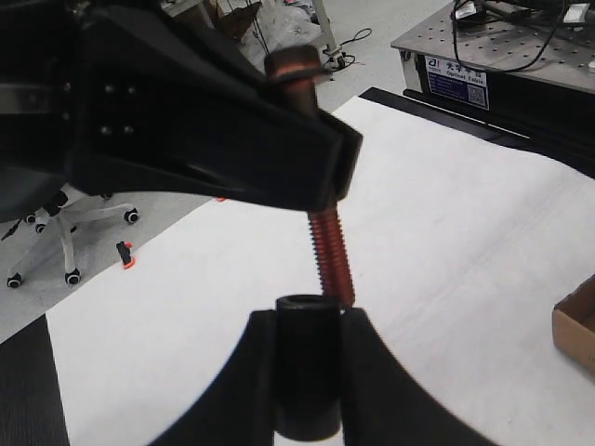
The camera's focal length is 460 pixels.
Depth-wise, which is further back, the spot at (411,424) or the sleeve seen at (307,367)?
the sleeve seen at (307,367)
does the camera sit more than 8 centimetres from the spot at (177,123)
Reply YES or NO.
YES
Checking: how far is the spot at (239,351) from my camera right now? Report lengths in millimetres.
96 millimetres
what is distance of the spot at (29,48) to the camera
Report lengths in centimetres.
11.7 centimetres
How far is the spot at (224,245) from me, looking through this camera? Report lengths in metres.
0.616 metres
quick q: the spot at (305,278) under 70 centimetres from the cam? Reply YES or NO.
YES
